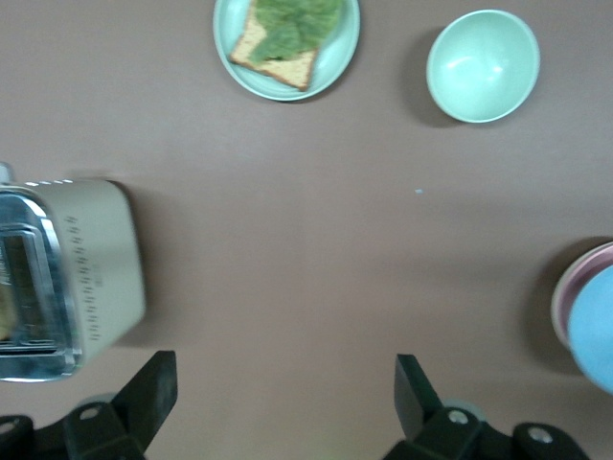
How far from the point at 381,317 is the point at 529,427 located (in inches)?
19.89

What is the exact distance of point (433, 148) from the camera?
0.540 m

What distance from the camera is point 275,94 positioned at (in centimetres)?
53.4

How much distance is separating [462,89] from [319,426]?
586 mm

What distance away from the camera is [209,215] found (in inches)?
23.24

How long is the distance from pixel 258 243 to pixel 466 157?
0.340 metres

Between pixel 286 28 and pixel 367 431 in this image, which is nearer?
pixel 286 28

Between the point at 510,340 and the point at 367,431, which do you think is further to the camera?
the point at 367,431

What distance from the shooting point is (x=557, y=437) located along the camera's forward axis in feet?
0.314

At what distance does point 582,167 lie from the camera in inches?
20.71

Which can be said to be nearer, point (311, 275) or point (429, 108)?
point (429, 108)

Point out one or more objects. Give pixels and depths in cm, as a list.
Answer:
- toaster (73,272): 45.6 cm
- blue plate (596,331): 51.8 cm
- pink plate (576,283): 52.5 cm

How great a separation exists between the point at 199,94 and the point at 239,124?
75mm

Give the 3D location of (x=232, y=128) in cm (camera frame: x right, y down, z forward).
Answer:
(-11.7, -15.9, 56.1)

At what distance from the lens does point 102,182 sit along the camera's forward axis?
0.561 metres

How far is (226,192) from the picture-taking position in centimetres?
58.1

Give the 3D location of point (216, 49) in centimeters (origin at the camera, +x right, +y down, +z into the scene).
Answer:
(-13.6, -27.1, 54.2)

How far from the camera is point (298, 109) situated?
54.8cm
